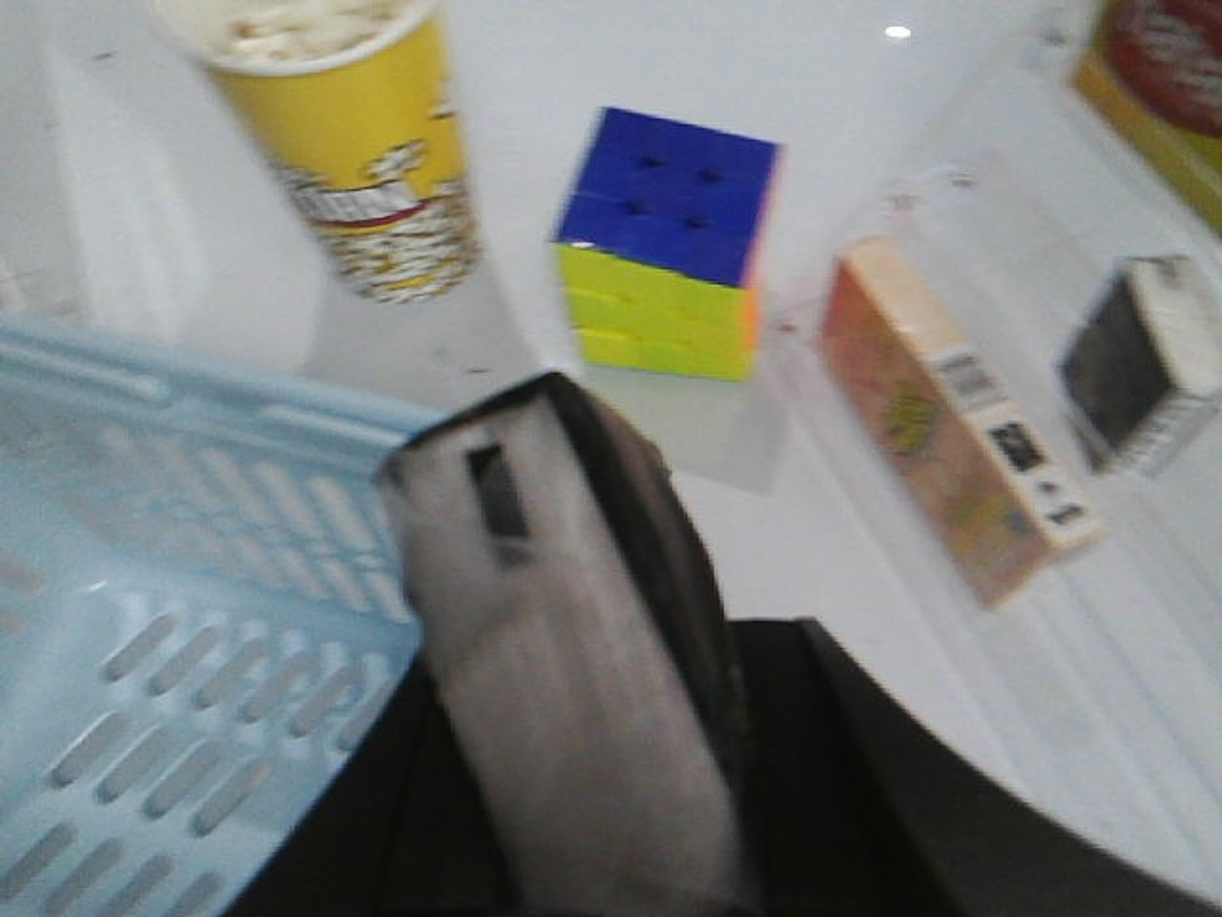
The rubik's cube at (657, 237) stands 0.093 m high.
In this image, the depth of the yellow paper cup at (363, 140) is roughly 0.392 m.
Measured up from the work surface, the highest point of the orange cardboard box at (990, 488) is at 0.088 m.
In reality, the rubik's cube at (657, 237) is 0.086 m wide.
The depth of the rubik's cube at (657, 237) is 0.415 m.
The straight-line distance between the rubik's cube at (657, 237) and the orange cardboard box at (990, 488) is 0.174 m.
